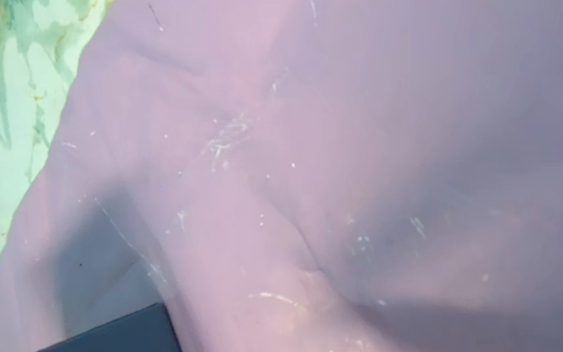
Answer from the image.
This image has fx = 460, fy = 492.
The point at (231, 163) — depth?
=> The distance from the camera to the point at (231, 163) is 13.9 cm.
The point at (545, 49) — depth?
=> The distance from the camera to the point at (545, 49) is 7.2 cm.
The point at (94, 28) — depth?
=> The distance from the camera to the point at (94, 28) is 19.0 cm.
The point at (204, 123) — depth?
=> The distance from the camera to the point at (204, 123) is 14.6 cm.
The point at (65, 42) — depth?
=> The distance from the camera to the point at (65, 42) is 21.2 cm.
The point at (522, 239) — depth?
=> The distance from the camera to the point at (522, 239) is 7.9 cm.
